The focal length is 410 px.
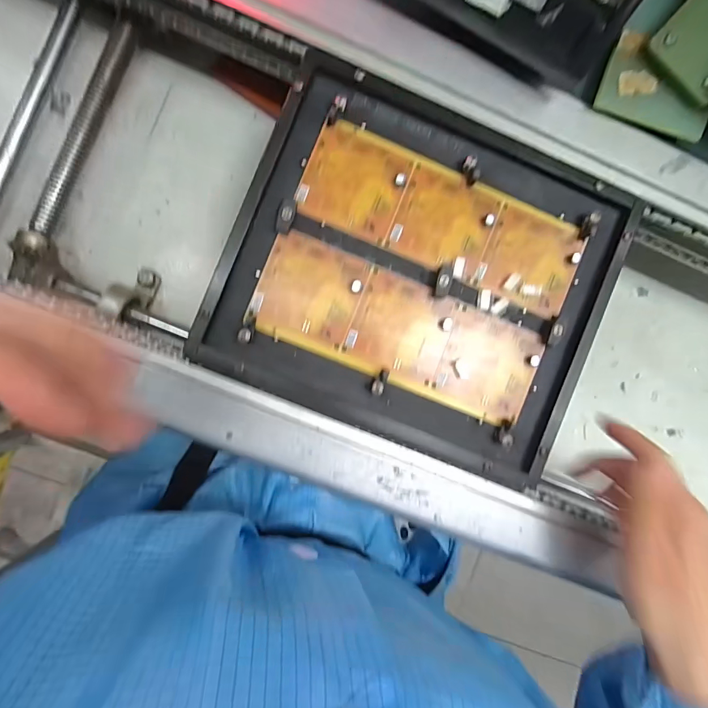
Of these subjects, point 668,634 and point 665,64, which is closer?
point 668,634

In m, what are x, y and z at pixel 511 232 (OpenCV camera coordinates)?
(0.117, -0.090, 0.306)

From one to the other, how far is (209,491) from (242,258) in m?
0.193

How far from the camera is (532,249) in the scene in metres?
0.308

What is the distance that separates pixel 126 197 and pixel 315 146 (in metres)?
0.202

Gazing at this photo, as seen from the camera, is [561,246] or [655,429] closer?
[561,246]

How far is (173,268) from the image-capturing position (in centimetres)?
39.7

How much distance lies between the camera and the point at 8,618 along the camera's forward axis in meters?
0.178

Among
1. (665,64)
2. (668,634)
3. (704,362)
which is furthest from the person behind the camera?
(704,362)

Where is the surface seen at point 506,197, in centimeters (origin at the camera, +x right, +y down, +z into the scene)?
(11.3, -11.6, 30.6)

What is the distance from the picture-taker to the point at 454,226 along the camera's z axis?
303 mm

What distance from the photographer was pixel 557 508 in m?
0.318

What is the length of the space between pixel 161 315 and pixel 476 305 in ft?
0.945

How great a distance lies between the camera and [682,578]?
0.765 ft

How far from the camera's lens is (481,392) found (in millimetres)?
307

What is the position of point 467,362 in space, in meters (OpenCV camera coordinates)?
(0.084, 0.006, 0.304)

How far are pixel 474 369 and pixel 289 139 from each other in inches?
8.34

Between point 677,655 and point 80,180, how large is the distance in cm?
55.9

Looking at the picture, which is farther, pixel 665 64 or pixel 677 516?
pixel 665 64

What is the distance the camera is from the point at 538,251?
1.009ft

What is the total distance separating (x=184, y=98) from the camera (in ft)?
1.261

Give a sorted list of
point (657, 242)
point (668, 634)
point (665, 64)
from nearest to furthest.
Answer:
point (668, 634) < point (665, 64) < point (657, 242)

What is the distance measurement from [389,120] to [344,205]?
7.1cm
